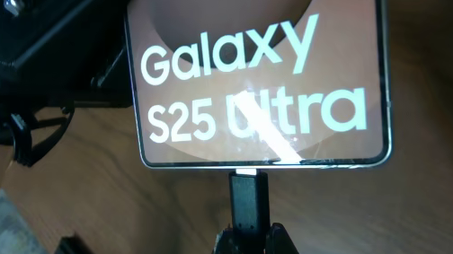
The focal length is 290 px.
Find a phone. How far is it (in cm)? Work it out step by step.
Position in the image: (258, 57)
Endpoints: (131, 76), (387, 76)
Apparent size = 387 - 131 = 256 px
True size ~ 7.4 cm
Depth = focal length * true size / apparent size = 290 * 7.4 / 256 = 8.4 cm
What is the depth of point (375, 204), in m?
0.273
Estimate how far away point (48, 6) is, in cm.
8.7
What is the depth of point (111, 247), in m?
0.440
